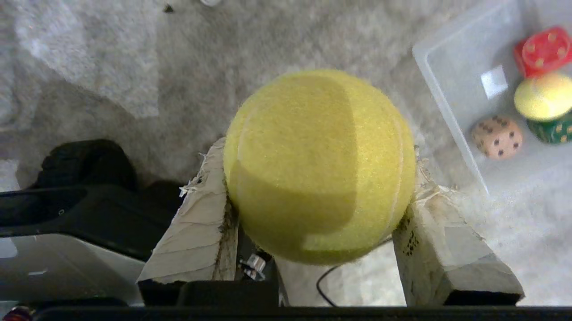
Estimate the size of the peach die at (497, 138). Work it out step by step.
Physical size ≈ 6.8 cm
Endpoints: (486, 117), (508, 157)
Size in pixels = √((508 - 486)² + (157 - 117)²) = 46 px
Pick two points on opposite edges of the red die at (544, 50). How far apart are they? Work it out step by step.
Physical size ≈ 5.4 cm
Endpoints: (537, 33), (553, 71)
Size in pixels = √((553 - 537)² + (71 - 33)²) = 41 px
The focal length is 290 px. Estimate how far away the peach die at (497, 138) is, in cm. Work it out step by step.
Depth = focal length × physical size / size in pixels = 290 × 6.8 / 46 = 42.9 cm
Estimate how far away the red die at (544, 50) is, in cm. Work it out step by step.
Depth = focal length × physical size / size in pixels = 290 × 5.4 / 41 = 38.2 cm
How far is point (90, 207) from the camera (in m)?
0.292
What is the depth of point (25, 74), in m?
0.433
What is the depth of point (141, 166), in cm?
51.0
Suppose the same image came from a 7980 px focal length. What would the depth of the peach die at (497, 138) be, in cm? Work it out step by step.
Depth = focal length × physical size / size in pixels = 7980 × 6.8 / 46 = 1179.7 cm
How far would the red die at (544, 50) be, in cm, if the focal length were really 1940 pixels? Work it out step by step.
Depth = focal length × physical size / size in pixels = 1940 × 5.4 / 41 = 255.5 cm
